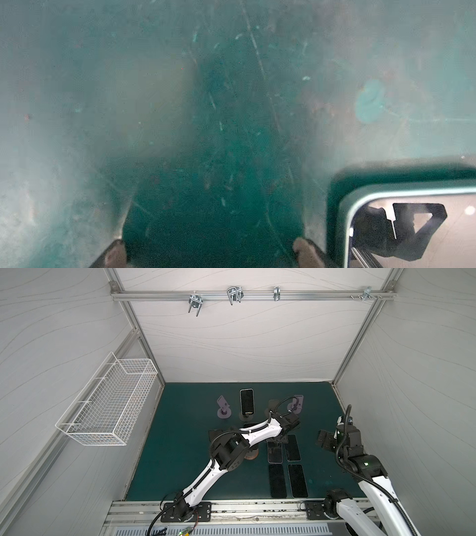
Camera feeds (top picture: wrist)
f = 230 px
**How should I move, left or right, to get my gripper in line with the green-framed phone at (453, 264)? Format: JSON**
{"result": "right"}

